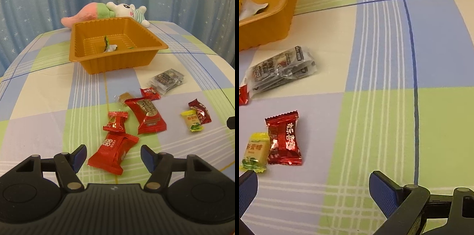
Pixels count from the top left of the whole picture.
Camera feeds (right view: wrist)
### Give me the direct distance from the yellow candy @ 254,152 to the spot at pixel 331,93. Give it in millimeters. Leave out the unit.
99

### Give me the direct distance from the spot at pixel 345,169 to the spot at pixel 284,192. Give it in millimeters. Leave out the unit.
58

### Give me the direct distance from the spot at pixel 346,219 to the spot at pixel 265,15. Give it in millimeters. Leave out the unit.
239

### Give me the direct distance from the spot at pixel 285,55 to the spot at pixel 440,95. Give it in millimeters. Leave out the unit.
177

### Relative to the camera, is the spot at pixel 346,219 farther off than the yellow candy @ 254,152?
no

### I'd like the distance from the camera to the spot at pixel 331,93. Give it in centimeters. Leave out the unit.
24

